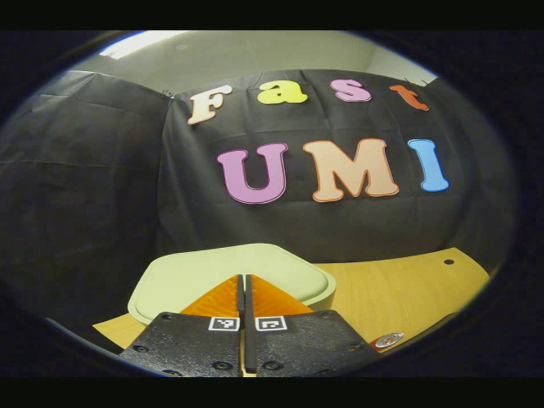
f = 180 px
Find the distance between the point at (x=253, y=77) and the camera. Reply in plain English. Answer: Measured from the camera, the point at (x=253, y=77) is 74.1 cm away.
Estimate, in the real 3D scene, the distance from the point at (x=127, y=236) to the point at (x=202, y=114). Reply in plain English. Answer: The real-world distance between the point at (x=127, y=236) and the point at (x=202, y=114) is approximately 77.2 cm.
how far apart the point at (x=279, y=190) and the point at (x=253, y=77)
Reply in plain English. Answer: distance from the point at (x=279, y=190) to the point at (x=253, y=77) is roughly 73.3 cm
What's the range from the camera to the point at (x=306, y=169)? Reply in plain English. Answer: The distance between the camera and the point at (x=306, y=169) comes out to 67.2 cm.
quick check: the point at (x=279, y=190) or the point at (x=272, y=315) closer to cam? Reply in plain English. Answer: Comparing the point at (x=279, y=190) with the point at (x=272, y=315), the nearer to the camera is the point at (x=272, y=315).
From where this photo was taken, how far away is the point at (x=202, y=114)? Reply in plain English. Answer: The point at (x=202, y=114) is at a depth of 77.7 cm.
I want to know how far the point at (x=285, y=296) is from the camera. Reply in plain English. Answer: Measured from the camera, the point at (x=285, y=296) is 10.8 cm away.
